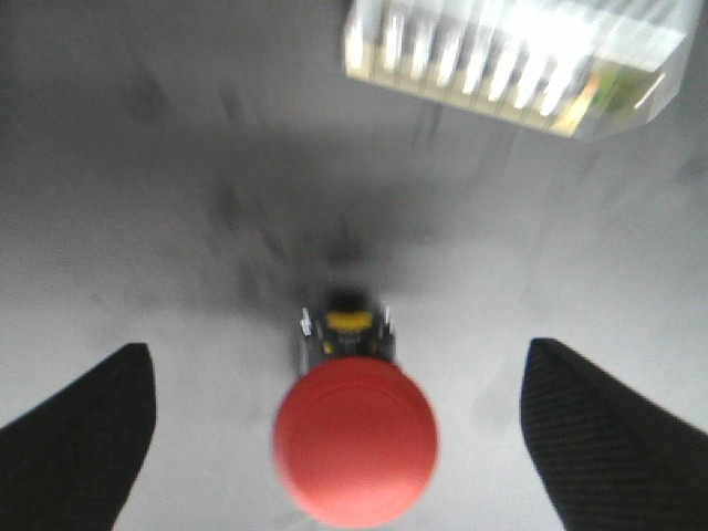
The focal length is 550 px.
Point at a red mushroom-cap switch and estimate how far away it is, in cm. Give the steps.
Pixel: (355, 437)
Edges: (273, 442), (436, 442)
Size in the image = 436 − 273 = 163 px
Physical size ≈ 3.4 cm
Distance = focal length × physical size ÷ size in the image = 550 × 3.4 ÷ 163 = 11.5 cm
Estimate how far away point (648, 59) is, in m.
0.165
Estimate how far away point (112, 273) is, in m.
0.187
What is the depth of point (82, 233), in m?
0.185
